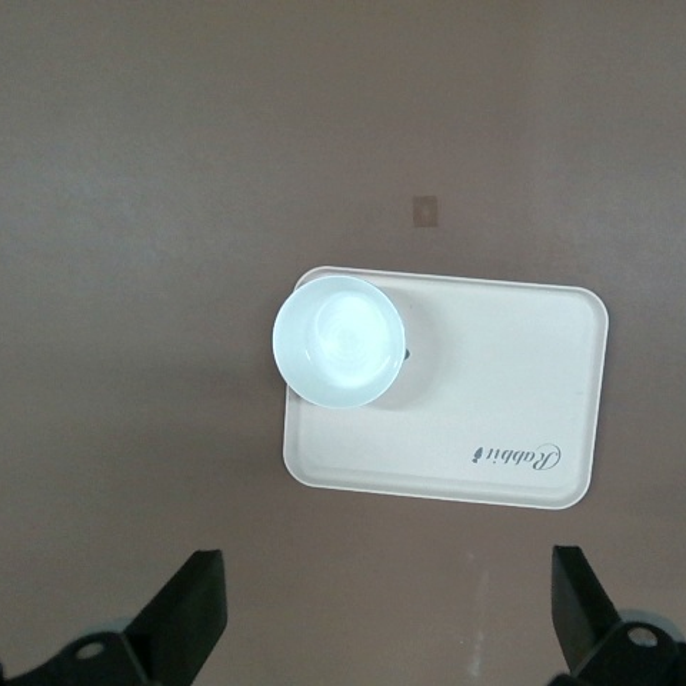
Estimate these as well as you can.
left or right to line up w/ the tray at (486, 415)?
right
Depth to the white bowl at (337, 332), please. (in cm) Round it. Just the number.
53
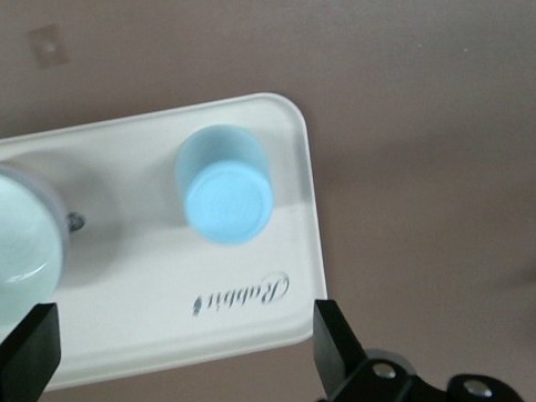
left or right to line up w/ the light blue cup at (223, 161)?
right
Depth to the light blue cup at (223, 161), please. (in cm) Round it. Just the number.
27
